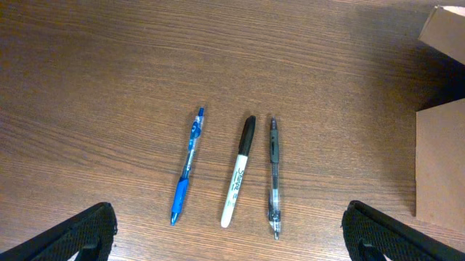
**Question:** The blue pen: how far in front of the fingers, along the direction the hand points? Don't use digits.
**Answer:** Fifteen centimetres.

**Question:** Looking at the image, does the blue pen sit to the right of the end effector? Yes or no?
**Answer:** No.

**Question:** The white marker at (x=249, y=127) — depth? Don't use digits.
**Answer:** Twenty-nine centimetres.

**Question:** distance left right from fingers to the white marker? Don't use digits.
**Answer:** Right two centimetres.

